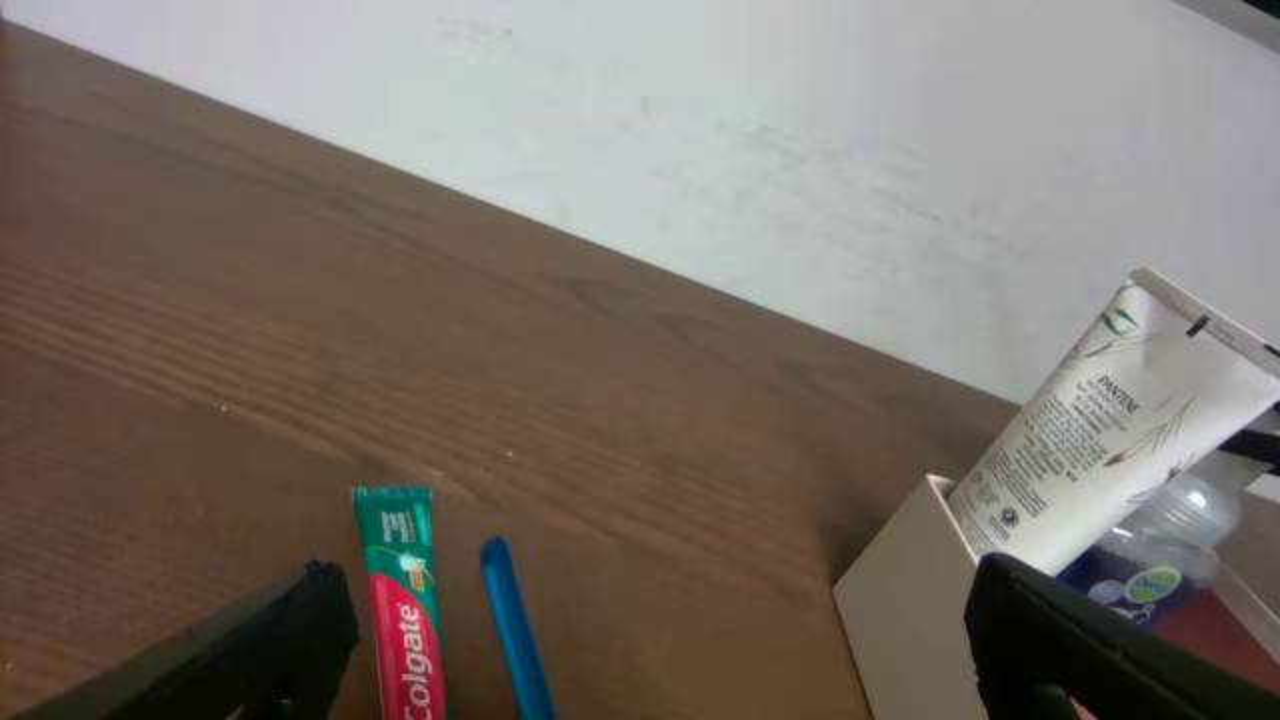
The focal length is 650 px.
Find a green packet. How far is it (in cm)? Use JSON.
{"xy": [393, 509], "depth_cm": 28.3}
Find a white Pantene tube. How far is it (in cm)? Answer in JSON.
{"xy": [1167, 379], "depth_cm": 24.2}
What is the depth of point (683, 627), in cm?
30.3
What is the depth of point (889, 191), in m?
0.576
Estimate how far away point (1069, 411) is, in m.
0.268
